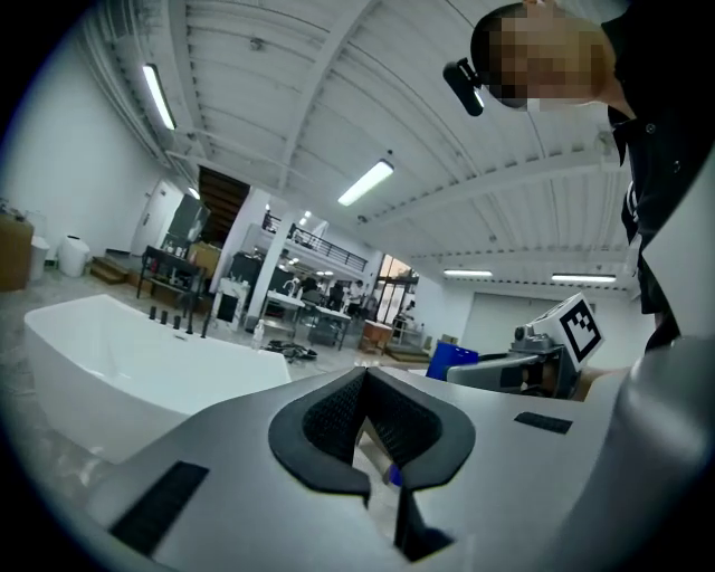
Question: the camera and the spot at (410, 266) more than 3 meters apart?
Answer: Yes.

